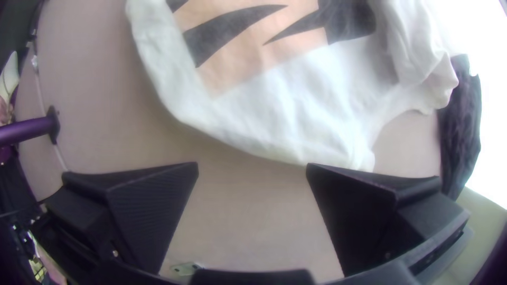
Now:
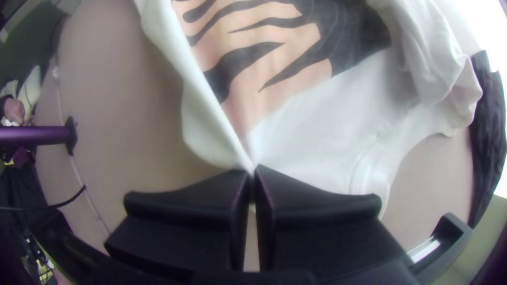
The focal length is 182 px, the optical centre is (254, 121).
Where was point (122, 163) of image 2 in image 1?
[106, 149]
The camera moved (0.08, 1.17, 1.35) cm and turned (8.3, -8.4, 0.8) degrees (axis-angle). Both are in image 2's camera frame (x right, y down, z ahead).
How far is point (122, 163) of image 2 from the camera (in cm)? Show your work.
Match in image 1: (106, 149)
Lens distortion: too large to triangulate
Depth by eye: about 16.2 cm
